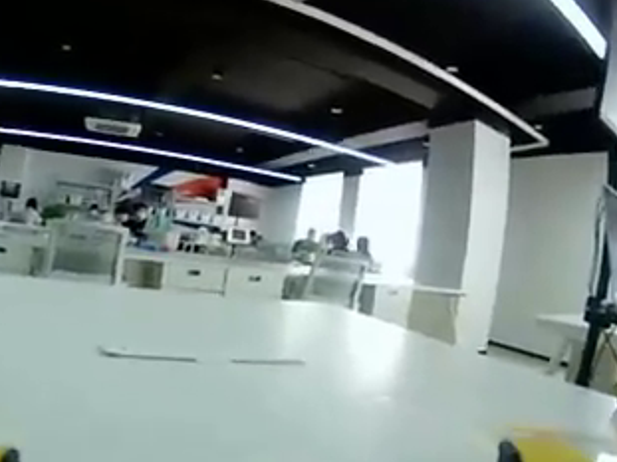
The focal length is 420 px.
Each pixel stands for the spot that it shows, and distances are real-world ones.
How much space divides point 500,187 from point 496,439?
201.04 inches

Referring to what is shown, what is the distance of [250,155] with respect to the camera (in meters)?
6.632

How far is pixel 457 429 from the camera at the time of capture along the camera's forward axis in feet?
1.361

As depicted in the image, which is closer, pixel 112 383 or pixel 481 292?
pixel 112 383

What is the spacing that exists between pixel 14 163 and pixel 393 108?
5496 mm

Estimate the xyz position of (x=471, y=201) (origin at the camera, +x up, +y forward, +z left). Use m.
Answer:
(0.363, 4.621, -1.909)

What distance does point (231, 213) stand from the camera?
238.24 inches

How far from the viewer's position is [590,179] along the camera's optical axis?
4.751 m

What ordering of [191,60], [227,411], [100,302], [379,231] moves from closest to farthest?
[227,411] → [100,302] → [191,60] → [379,231]

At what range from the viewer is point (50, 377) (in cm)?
36.5

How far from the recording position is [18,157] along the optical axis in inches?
201.08

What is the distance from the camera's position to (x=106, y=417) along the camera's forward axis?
1.027 feet

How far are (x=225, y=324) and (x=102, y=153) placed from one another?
5931 mm

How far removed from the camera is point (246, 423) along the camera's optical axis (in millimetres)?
369

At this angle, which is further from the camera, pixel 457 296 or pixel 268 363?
pixel 457 296

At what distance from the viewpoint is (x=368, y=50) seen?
12.543ft

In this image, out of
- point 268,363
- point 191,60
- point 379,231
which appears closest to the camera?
point 268,363

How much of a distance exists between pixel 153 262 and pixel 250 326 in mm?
2063

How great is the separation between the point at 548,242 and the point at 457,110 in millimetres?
2252

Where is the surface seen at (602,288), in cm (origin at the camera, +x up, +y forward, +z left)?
(-11.5, 77.2, -67.6)

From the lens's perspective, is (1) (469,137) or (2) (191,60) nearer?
(2) (191,60)

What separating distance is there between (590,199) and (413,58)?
3.299 meters

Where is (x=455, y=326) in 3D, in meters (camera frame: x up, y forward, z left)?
(-1.035, 4.407, -1.670)
